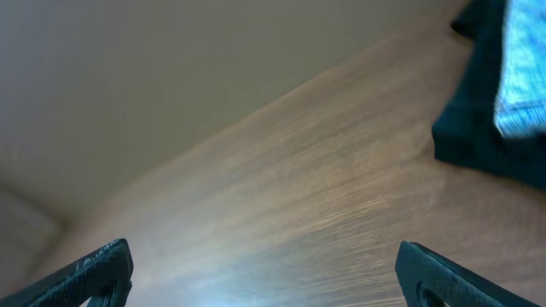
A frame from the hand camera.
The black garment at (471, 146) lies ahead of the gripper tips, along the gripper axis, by 153 mm.
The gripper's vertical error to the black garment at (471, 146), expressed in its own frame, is 25 mm down.
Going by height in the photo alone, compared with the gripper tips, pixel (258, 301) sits lower.
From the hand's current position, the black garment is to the right.
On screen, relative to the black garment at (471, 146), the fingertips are lower.
